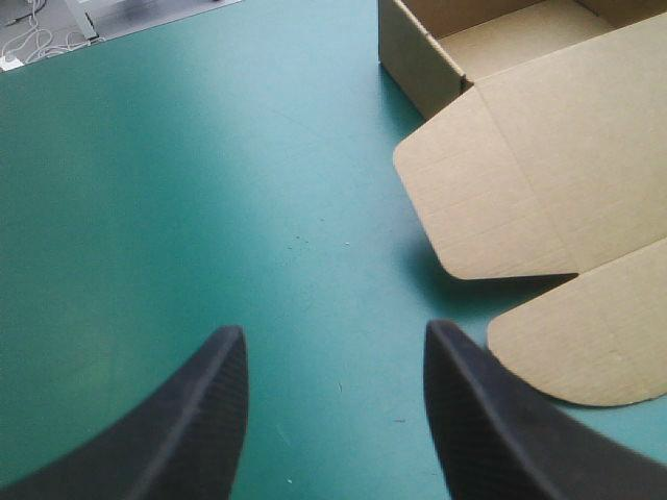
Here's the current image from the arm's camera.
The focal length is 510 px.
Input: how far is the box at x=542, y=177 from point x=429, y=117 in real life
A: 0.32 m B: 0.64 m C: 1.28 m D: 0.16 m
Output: D
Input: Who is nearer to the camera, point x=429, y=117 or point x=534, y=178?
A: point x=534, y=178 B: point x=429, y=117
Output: A
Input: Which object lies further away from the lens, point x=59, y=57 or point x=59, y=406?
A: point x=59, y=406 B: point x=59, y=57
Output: B
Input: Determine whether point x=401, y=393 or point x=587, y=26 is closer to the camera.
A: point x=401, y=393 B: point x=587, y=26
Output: A
